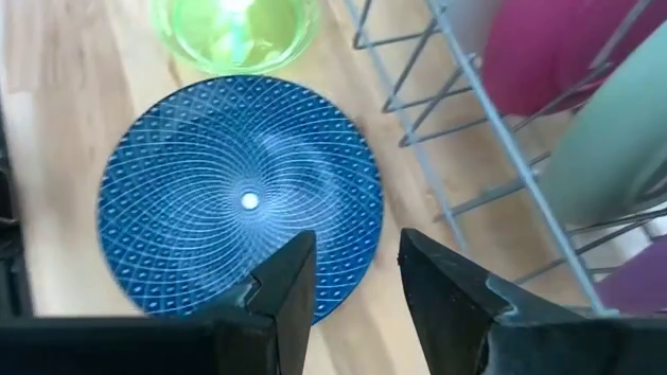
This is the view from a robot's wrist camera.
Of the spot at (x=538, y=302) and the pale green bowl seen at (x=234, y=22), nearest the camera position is the spot at (x=538, y=302).
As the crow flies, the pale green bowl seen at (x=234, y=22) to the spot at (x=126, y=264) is 243 millimeters.
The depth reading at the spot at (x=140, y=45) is 314 millimeters.
